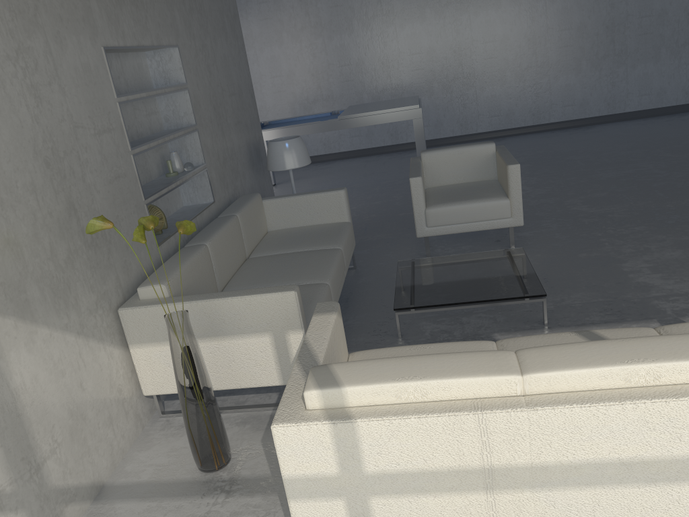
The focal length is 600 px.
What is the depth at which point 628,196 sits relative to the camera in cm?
495

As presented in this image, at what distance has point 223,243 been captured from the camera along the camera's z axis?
3.33 m

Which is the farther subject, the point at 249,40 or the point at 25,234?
the point at 249,40

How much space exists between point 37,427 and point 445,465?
1.42m

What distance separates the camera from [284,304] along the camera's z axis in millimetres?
2476

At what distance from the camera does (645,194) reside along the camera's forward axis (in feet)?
16.2

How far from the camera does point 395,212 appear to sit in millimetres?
5611

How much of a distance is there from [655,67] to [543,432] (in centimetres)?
804

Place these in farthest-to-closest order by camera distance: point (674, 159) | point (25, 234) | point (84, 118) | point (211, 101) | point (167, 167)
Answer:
point (674, 159), point (211, 101), point (167, 167), point (84, 118), point (25, 234)

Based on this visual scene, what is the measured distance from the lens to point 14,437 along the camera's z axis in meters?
1.94

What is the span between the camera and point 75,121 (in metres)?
2.47

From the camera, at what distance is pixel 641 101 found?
321 inches

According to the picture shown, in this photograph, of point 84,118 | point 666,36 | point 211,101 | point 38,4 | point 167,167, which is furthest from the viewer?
point 666,36

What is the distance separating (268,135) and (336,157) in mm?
2518

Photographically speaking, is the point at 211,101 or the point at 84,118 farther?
the point at 211,101

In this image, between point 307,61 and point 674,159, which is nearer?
point 674,159

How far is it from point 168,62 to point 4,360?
2.30 metres

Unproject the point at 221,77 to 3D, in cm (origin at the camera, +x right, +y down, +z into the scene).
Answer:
(-90, -132, 435)

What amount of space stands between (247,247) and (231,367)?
128cm

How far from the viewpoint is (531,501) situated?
1.55 meters

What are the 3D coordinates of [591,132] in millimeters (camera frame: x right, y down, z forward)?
(3225, -1641, 7804)

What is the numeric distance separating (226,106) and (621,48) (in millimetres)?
6022

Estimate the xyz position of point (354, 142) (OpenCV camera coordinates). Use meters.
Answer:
(0.14, -1.71, 8.78)
